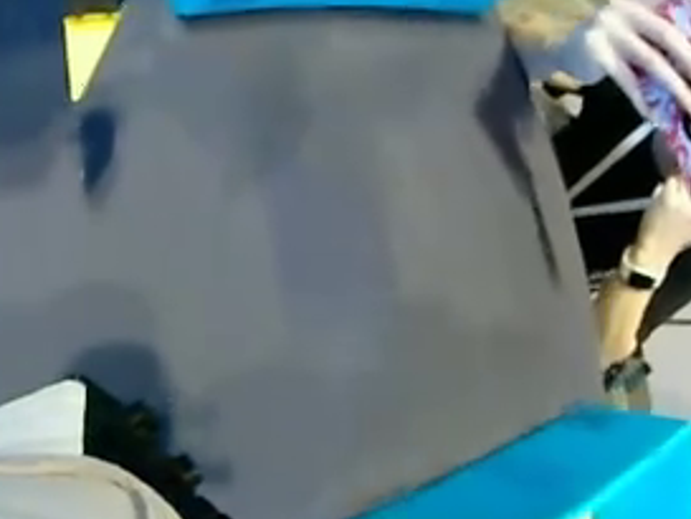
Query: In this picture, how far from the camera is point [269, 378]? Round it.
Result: 14 inches
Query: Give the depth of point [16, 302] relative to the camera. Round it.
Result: 12 inches
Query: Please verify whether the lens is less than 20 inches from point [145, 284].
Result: yes
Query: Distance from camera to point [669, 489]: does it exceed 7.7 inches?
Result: yes
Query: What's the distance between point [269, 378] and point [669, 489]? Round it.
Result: 15 inches
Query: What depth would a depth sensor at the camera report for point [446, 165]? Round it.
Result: 18 inches
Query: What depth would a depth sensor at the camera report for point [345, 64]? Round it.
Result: 17 inches
